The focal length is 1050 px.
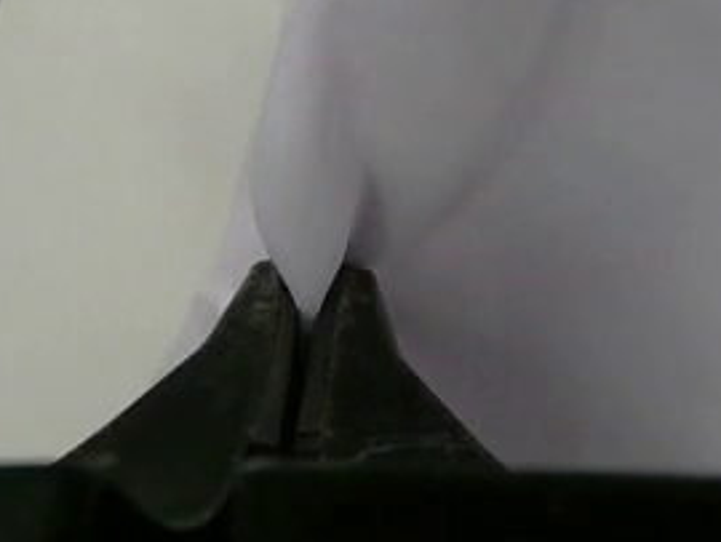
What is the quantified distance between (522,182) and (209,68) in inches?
3.23

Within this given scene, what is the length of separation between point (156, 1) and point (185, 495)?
0.19 metres

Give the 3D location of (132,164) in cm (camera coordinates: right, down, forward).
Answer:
(-5.6, -2.6, 25.6)

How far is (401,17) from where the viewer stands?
17.4cm

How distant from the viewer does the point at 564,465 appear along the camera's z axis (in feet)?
0.70

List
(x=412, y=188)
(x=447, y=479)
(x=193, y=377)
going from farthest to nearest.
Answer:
(x=412, y=188)
(x=193, y=377)
(x=447, y=479)

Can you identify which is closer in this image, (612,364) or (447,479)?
(447,479)

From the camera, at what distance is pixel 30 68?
26.3cm

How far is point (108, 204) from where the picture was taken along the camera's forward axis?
0.26 m

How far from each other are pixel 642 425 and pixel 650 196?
4.5 centimetres

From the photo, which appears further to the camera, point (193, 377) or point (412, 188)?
point (412, 188)

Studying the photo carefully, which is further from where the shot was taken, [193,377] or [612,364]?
[612,364]

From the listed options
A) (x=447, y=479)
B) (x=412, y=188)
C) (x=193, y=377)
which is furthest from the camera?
(x=412, y=188)

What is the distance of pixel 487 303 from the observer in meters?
0.21

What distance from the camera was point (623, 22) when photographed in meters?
0.19

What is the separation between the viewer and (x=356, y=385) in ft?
0.33

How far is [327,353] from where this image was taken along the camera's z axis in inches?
4.25

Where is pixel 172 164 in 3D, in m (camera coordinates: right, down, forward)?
(-0.045, -0.026, 0.251)

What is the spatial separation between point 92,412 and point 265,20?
0.11m

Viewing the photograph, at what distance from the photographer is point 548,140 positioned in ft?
0.66

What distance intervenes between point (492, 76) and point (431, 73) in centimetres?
1.6

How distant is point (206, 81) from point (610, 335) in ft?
0.35

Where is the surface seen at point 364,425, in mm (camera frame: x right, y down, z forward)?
(0, 13, 89)
